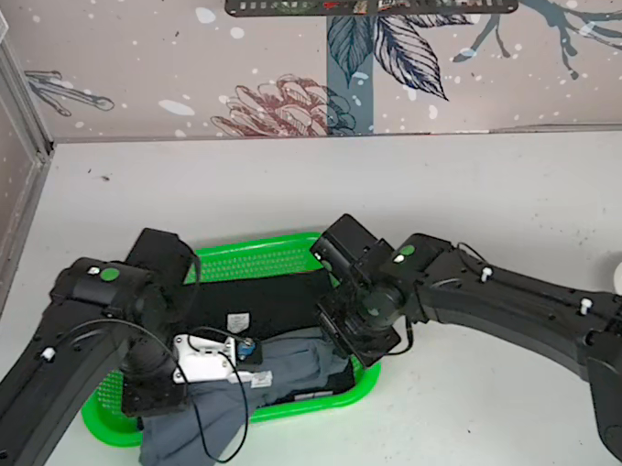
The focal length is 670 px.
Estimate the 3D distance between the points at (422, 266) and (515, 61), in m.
0.672
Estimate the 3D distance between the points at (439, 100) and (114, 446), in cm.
80.3
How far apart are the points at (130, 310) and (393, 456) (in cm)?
46.4
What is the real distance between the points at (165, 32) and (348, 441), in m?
0.711
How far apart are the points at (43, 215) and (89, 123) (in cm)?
20.4
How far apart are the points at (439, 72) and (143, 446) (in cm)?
80.4
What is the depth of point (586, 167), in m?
1.202
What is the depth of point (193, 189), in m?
1.209
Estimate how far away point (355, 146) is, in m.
1.265
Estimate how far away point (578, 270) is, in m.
1.039
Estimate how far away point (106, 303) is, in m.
0.551
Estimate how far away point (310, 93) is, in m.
1.225
